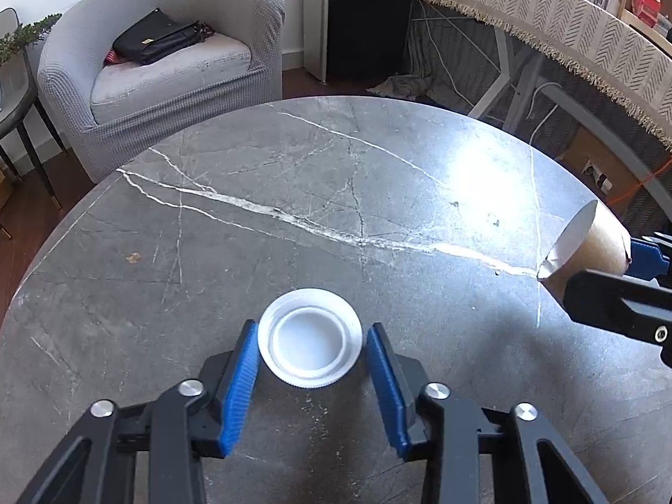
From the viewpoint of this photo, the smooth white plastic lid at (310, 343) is 12.1 cm away.
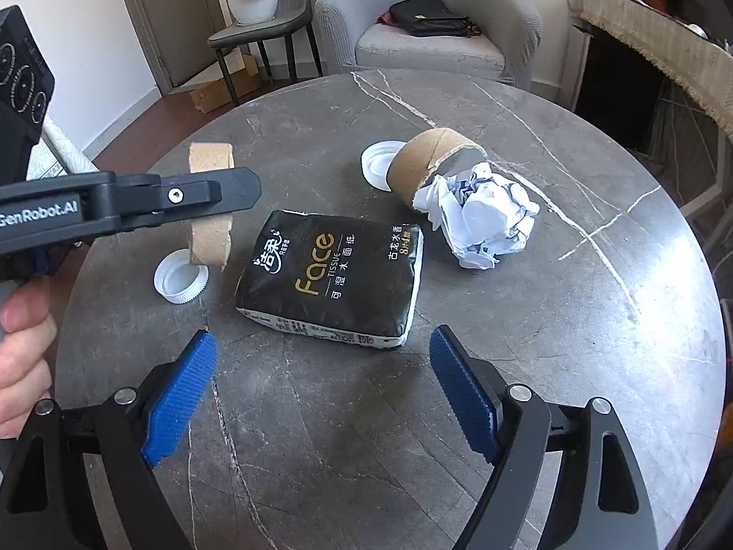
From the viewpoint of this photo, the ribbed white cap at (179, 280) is 16.7 cm away.
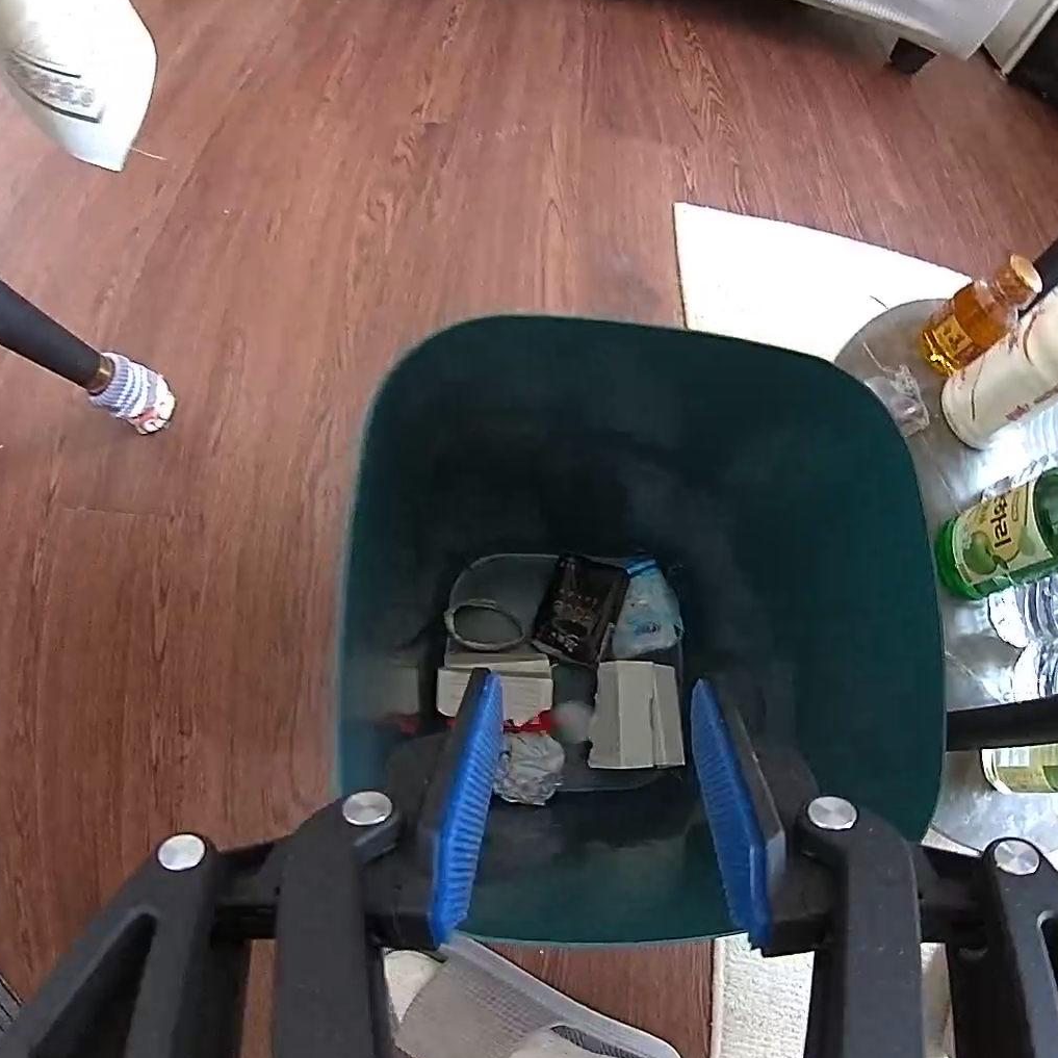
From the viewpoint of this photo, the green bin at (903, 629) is 24.8 cm away.
